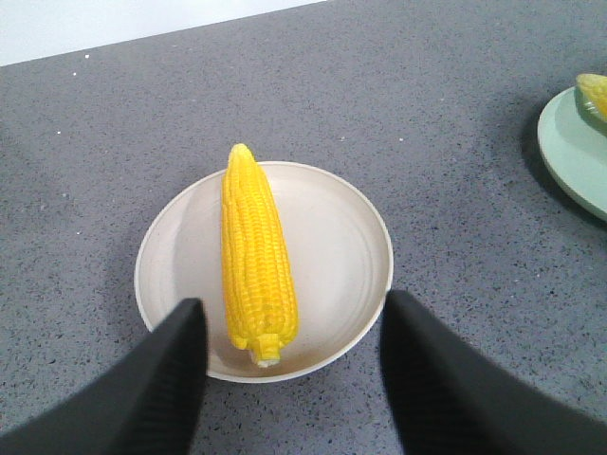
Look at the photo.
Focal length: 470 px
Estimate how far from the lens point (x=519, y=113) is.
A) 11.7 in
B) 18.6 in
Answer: B)
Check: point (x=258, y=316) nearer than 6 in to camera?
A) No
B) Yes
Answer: A)
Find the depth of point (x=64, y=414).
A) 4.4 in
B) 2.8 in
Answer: B)
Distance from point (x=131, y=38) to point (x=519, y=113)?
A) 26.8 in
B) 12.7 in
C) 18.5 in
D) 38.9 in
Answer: C)
